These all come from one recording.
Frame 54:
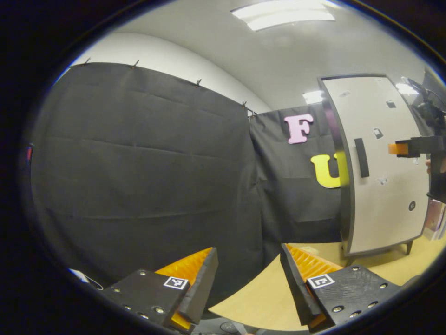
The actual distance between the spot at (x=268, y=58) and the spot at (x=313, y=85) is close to one hundred twenty-eight centimetres.
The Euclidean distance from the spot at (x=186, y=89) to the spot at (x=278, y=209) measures one hundred forty-one centimetres.
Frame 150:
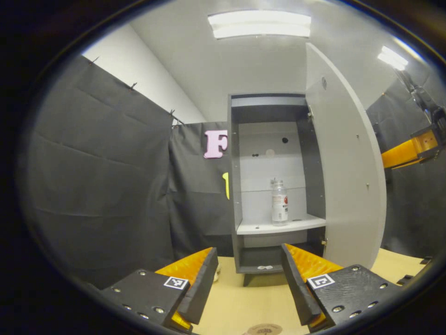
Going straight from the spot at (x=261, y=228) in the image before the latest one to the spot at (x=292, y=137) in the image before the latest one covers one hundred two centimetres.
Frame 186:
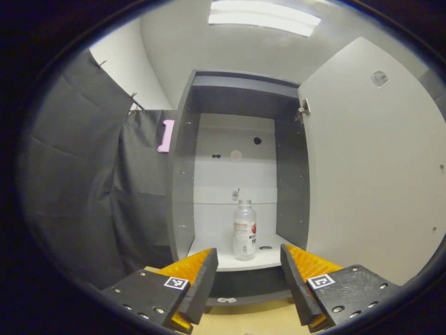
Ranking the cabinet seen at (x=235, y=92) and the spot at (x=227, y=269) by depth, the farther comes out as the cabinet seen at (x=235, y=92).
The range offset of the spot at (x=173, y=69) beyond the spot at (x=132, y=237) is one hundred thirty-eight centimetres.
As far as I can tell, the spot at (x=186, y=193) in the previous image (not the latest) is one hundred twenty-one centimetres from the camera.
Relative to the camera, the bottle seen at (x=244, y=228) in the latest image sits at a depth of thirty-six centimetres.
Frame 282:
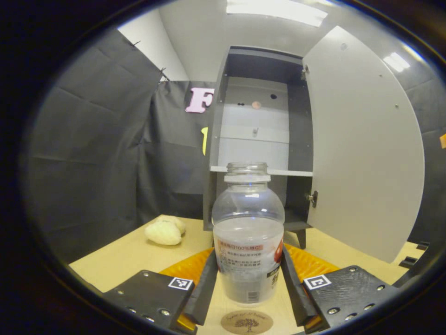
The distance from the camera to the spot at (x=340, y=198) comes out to twenty-nine centimetres.
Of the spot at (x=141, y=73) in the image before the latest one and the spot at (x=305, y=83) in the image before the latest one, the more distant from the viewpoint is the spot at (x=141, y=73) in the image before the latest one.
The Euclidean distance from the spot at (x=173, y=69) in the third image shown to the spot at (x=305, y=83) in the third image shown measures two hundred eighty-nine centimetres.
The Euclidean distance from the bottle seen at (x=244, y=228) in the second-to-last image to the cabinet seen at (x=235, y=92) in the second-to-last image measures fifty centimetres.
